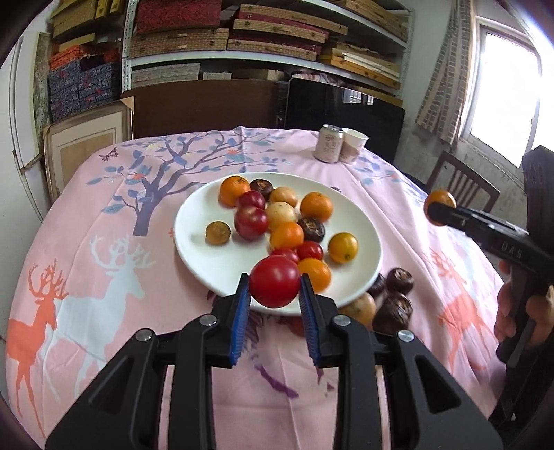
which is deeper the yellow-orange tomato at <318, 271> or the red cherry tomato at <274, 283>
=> the yellow-orange tomato
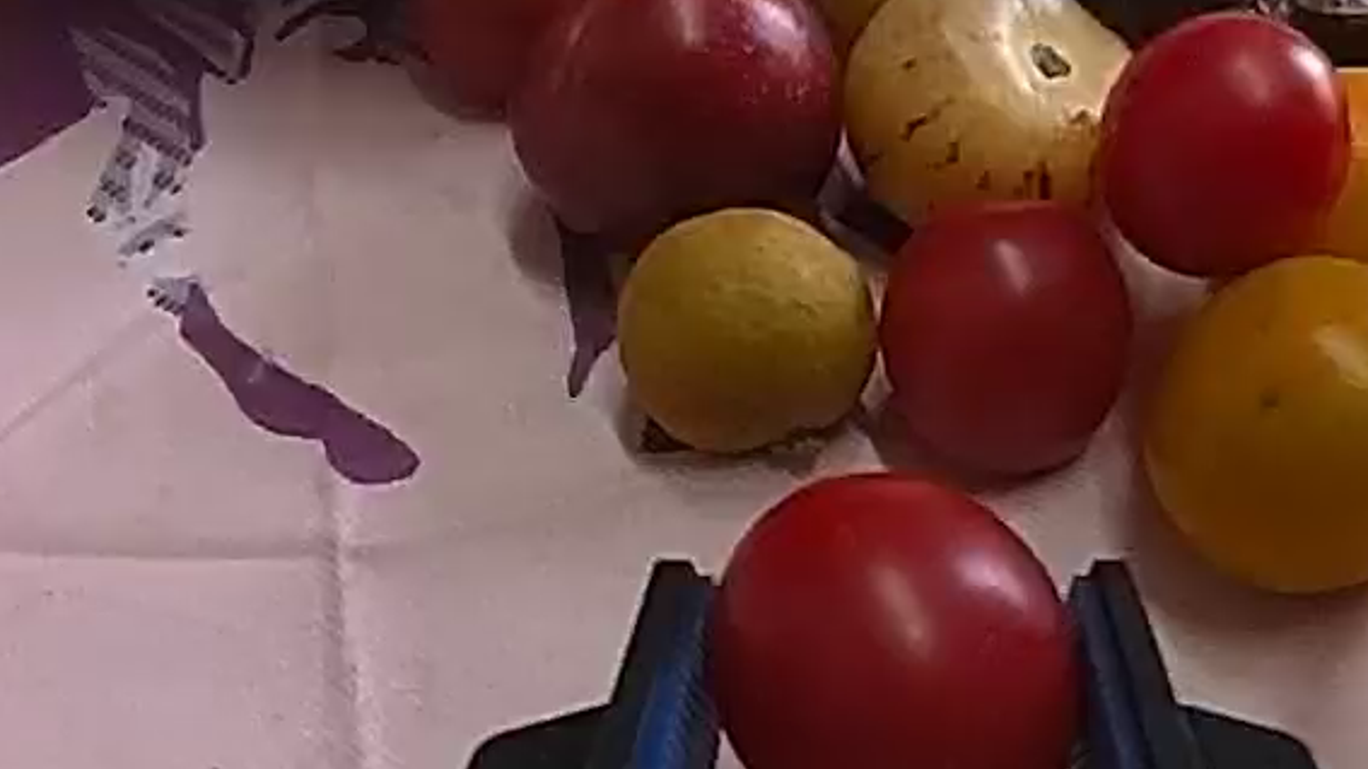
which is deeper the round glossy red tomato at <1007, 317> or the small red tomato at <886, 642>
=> the round glossy red tomato
